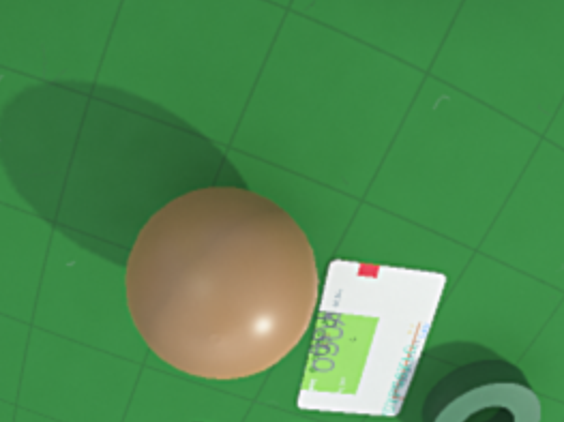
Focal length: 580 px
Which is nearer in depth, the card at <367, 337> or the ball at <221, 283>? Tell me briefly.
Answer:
Closer: the ball
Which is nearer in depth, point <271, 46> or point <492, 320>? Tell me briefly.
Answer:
Closer: point <271, 46>
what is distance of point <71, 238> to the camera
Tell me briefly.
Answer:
About 240 millimeters from the camera.
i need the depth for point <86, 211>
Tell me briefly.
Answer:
Looks like 235 millimeters.
